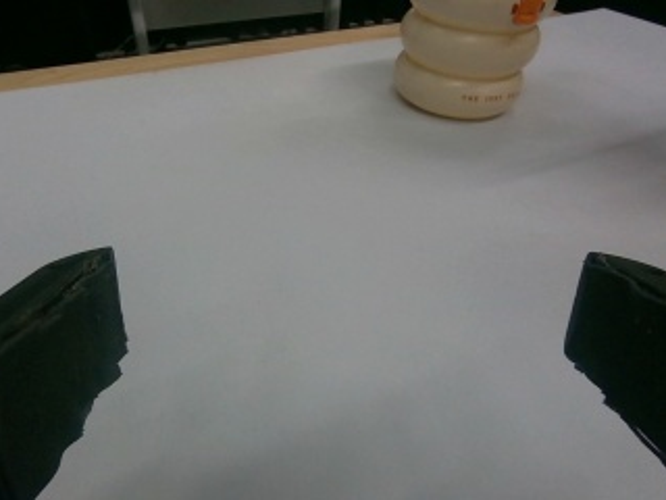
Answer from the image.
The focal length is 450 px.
Is the cream container at (x=467, y=65) more remote from the camera than the spot at pixel (x=55, y=396)? (Y/N)
=> Y
Is the spot at pixel (x=165, y=61) more remote from the camera than the spot at pixel (x=248, y=298)? (Y/N)
=> Y
Is the spot at pixel (x=300, y=203) more remote from the camera than the spot at pixel (x=180, y=126)? (Y/N)
=> N
Is the spot at pixel (x=639, y=207) more remote from the camera than the spot at pixel (x=460, y=398)? (Y/N)
=> Y
What is the distance between the cream container at (x=467, y=65) and the spot at pixel (x=460, y=398), measured point to point? Give it in millimeters. A rough figure will do.
=> My estimate is 242 mm.
What is the direct line distance between the spot at pixel (x=180, y=126) and the spot at pixel (x=55, y=396)? Give it in millimeters. A rough figure will do.
=> Just about 288 mm.
